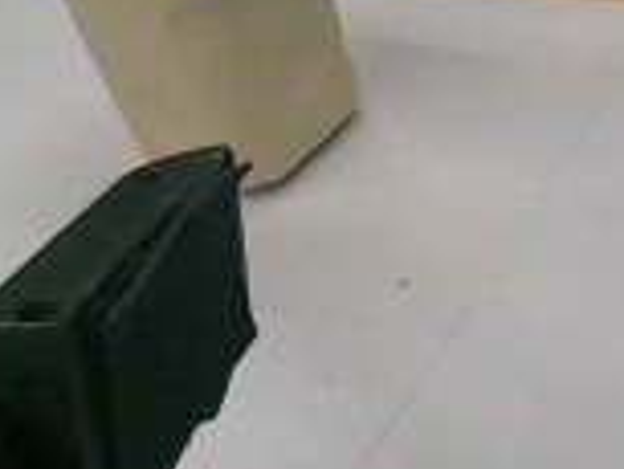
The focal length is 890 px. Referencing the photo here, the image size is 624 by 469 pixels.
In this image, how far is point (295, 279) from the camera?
0.337 meters

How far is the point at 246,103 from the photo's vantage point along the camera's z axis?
0.348m

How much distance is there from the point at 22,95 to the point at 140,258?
45.8 cm

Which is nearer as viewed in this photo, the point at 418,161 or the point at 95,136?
the point at 418,161

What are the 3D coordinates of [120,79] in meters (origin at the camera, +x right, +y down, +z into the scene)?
(-0.074, -0.062, 0.369)

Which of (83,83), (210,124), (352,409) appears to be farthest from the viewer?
(83,83)

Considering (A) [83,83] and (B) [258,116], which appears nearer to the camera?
(B) [258,116]

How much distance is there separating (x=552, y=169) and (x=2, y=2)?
43.1 cm

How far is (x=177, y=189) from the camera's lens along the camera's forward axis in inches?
3.60

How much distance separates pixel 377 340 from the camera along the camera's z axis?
0.301 m

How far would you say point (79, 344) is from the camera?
72 millimetres

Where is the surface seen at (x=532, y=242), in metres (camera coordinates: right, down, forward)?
(0.079, 0.003, 0.313)

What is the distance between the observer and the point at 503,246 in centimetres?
31.5

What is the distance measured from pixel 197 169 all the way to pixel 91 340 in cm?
2.7

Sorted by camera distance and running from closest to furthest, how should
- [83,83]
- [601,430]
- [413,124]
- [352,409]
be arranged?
[601,430] → [352,409] → [413,124] → [83,83]

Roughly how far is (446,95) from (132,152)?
0.149m

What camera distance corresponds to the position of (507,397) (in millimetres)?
268

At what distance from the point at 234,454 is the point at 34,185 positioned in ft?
0.667

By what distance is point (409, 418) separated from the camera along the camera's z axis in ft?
0.899

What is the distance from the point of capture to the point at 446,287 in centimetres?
30.9

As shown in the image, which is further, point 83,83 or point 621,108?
point 83,83

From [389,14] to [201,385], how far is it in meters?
0.406

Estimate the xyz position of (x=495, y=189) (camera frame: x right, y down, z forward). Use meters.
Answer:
(0.071, -0.017, 0.341)
